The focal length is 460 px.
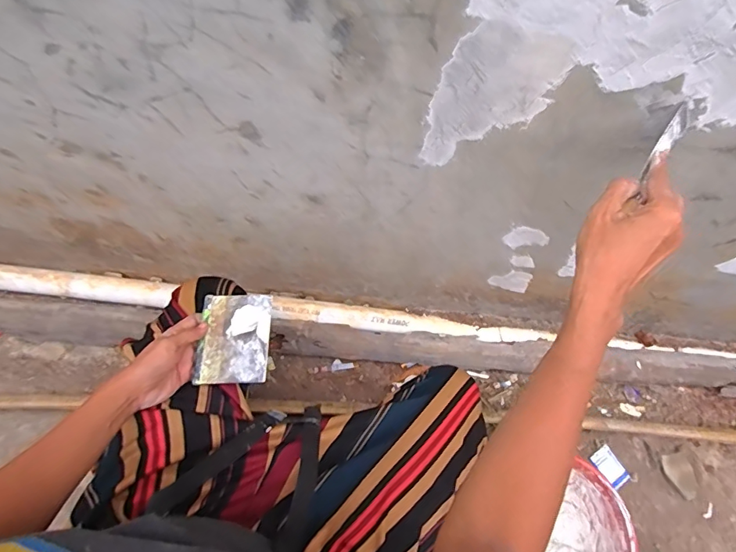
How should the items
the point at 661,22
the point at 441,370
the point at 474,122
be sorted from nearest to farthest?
the point at 661,22 → the point at 474,122 → the point at 441,370

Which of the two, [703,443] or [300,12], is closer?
[300,12]

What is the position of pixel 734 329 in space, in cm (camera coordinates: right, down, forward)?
(65.5, 9.5, 78.9)

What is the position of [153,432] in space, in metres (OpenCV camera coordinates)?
(-0.251, 0.183, 0.551)

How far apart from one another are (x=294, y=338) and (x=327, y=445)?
27.8 centimetres

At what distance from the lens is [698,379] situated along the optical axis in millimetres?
810

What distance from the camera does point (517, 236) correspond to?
602mm

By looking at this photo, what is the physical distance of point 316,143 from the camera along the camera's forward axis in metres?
0.497

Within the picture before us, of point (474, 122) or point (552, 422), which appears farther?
point (474, 122)

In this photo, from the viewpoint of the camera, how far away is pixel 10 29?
41.7 centimetres

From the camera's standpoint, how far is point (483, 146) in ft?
1.523

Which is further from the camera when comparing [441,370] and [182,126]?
[441,370]

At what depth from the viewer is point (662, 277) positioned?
2.101 feet

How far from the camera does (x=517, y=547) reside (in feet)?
1.076

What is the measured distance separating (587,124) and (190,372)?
531mm

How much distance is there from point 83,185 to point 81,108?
6.53 inches

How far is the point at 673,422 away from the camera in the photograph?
2.680 ft

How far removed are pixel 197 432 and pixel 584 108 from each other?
1.798ft

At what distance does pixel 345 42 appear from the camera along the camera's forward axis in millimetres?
385

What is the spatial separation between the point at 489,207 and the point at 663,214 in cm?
22.7

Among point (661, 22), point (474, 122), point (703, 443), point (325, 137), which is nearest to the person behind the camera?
point (661, 22)

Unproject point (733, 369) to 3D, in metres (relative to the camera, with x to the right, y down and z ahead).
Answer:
(0.669, 0.171, 0.807)

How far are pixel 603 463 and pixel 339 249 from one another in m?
0.603
